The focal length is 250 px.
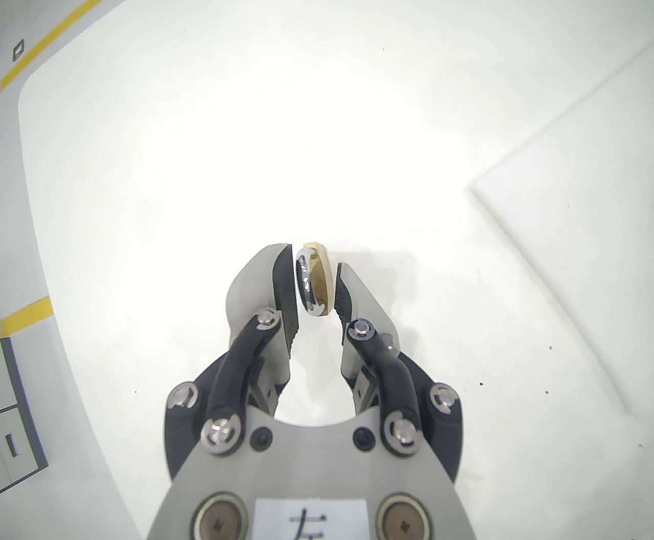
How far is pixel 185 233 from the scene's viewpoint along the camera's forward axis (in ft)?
0.666

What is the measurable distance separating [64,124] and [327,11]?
276 millimetres

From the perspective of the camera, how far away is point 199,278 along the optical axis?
20.2 centimetres

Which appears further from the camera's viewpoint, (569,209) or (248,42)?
(248,42)

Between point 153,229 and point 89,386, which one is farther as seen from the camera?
point 89,386

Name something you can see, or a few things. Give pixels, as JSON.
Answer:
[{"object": "lock", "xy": [316, 284]}]

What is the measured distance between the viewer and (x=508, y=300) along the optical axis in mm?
160

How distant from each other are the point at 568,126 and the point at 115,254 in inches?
14.53

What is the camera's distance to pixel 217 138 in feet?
0.640

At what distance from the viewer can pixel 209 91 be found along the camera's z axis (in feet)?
0.640

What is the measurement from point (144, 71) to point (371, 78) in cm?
20.3

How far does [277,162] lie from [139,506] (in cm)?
36.3

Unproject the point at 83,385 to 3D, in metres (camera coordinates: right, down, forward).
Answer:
(-0.240, 0.117, 0.232)

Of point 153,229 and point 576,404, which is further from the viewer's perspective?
point 153,229

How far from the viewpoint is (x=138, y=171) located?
0.689 feet

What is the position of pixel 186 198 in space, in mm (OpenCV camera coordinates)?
(-111, -60, 202)

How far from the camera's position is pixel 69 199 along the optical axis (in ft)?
0.742

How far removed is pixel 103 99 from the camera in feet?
0.707
